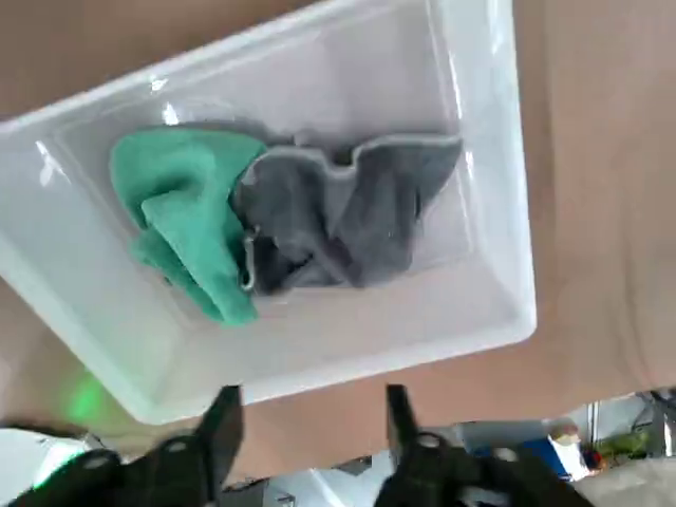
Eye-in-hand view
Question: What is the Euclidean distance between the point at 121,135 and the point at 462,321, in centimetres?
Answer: Between the point at 121,135 and the point at 462,321, the distance is 29.3 cm.

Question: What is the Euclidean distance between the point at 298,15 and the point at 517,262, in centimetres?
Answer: Between the point at 298,15 and the point at 517,262, the distance is 19.9 cm.

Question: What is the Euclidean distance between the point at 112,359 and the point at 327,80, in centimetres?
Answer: Between the point at 112,359 and the point at 327,80, the distance is 25.4 cm.

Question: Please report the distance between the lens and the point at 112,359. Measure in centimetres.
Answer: The point at 112,359 lies at roughly 29.6 cm from the camera.

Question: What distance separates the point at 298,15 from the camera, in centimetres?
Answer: The z-distance from the camera to the point at 298,15 is 22.3 cm.

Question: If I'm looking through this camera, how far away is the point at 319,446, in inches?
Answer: In camera coordinates, the point at 319,446 has a depth of 22.0 in.

